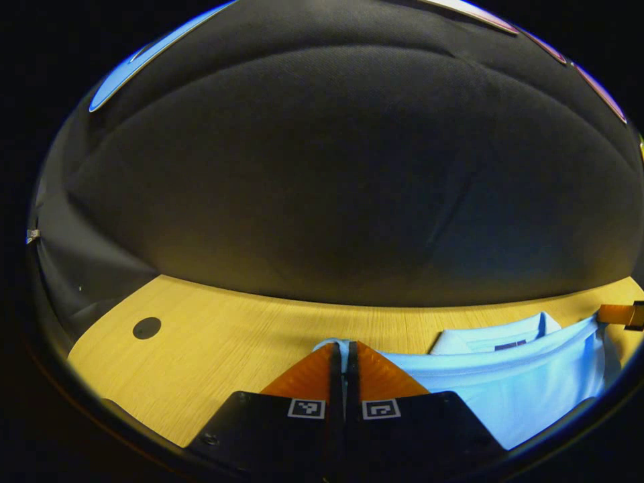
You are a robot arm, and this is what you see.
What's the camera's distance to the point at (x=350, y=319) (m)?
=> 0.243
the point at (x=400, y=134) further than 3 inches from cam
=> Yes.
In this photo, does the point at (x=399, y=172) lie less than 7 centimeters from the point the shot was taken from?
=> No.
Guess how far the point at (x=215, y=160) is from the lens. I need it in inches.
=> 5.6
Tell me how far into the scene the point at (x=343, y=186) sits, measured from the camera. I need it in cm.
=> 14.3
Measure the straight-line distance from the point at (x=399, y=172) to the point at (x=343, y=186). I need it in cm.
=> 4.0
